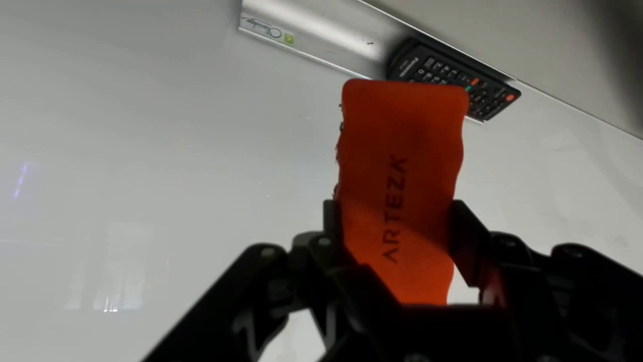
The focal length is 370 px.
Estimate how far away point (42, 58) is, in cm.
26.1
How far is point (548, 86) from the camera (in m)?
0.46
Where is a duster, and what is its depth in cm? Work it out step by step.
Location: (401, 130)
Edges: (337, 187), (452, 196)
Apparent size = sqrt((452 - 337)^2 + (196 - 187)^2) = 115 px
True size ≈ 4.9 cm
Depth = focal length * true size / apparent size = 370 * 4.9 / 115 = 15.8 cm
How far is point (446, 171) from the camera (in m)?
0.16
